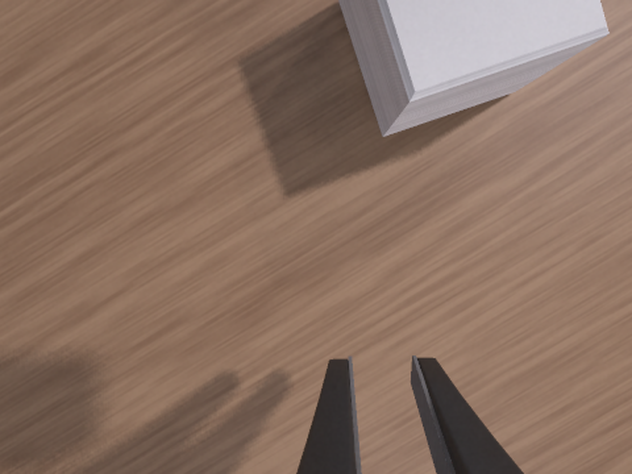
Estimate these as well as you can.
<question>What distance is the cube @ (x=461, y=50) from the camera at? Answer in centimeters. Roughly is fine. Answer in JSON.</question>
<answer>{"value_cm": 8}</answer>
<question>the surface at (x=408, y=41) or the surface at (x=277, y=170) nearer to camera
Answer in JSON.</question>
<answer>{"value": "surface at (x=408, y=41)"}</answer>
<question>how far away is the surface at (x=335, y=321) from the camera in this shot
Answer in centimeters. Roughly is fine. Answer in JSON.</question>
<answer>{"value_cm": 13}</answer>
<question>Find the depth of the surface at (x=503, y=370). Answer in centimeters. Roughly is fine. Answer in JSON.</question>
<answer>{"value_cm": 13}</answer>
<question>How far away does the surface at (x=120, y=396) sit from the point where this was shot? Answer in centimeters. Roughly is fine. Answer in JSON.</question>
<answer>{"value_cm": 13}</answer>
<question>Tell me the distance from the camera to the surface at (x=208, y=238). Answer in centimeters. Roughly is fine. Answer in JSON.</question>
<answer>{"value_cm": 13}</answer>
